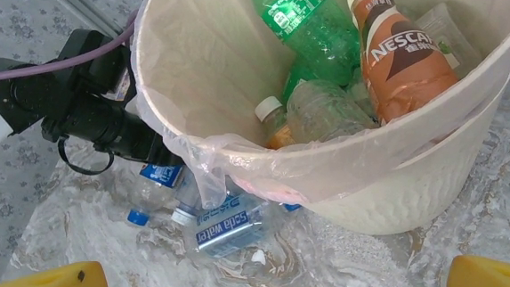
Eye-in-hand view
Prompt: To bring the green bottle seen at x=299, y=14 toward the brown Nescafe bottle seen at x=397, y=54, should the gripper drag it leftward in the image?
Response: no

Prompt: If a gripper meant to grasp the leftmost of the brown Nescafe bottle seen at x=397, y=54 or the green bottle seen at x=299, y=14 in the image slipped onto the other one, which did it end up grasping?
Response: the brown Nescafe bottle

